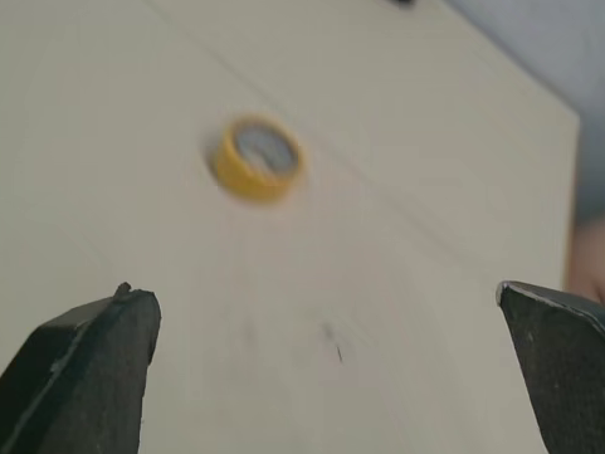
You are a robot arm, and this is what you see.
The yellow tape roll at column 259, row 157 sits 25.9 centimeters from the camera.
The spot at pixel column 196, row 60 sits 30.9 centimeters from the camera.
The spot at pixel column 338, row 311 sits 24.3 centimeters from the camera.
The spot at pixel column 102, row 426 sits 6.8 centimeters from the camera.
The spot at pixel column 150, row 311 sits 9.5 centimeters from the camera.
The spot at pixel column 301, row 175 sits 29.2 centimeters from the camera.
